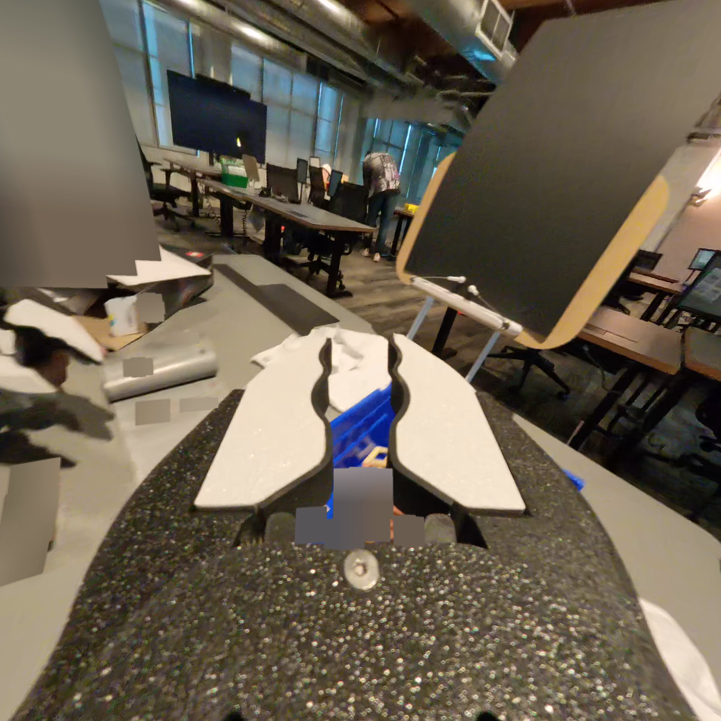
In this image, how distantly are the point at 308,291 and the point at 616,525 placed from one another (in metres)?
0.77

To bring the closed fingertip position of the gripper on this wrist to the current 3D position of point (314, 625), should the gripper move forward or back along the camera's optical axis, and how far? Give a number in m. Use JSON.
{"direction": "back", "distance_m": 0.100}

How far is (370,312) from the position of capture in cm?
295.3

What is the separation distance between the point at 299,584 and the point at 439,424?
0.05m

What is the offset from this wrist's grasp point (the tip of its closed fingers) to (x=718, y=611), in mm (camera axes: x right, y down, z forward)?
(362, 263, 161)

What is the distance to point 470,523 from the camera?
0.06 m

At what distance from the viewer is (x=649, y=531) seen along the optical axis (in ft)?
1.23

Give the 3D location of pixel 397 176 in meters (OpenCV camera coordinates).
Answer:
(0.514, -2.562, 4.207)

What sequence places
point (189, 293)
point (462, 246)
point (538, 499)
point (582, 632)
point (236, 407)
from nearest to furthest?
1. point (582, 632)
2. point (538, 499)
3. point (236, 407)
4. point (462, 246)
5. point (189, 293)

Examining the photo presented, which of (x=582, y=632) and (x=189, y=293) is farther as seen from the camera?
(x=189, y=293)

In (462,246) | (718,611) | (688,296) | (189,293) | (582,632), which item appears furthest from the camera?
(688,296)

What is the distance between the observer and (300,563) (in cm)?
5.0

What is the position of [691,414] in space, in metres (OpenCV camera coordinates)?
(2.591, 0.424, 2.365)

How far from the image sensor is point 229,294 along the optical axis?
71.9 cm

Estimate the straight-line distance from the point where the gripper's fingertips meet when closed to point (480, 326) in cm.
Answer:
333.5

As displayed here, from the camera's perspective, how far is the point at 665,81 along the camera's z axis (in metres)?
0.36

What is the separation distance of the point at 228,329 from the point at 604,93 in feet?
2.21

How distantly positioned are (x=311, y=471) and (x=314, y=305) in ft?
2.38

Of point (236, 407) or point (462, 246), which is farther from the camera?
point (462, 246)

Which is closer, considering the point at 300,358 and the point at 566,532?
the point at 566,532

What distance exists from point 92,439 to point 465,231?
0.58m

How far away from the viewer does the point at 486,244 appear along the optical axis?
18.54 inches

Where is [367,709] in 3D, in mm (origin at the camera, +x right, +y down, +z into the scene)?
(1, 43, 37)

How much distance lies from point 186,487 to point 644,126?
22.26 inches

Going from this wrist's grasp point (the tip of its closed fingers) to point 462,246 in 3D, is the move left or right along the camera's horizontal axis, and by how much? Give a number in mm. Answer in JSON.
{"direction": "right", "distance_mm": 168}

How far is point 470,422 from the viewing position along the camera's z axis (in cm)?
8.3

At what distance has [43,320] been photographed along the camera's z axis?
0.880 feet
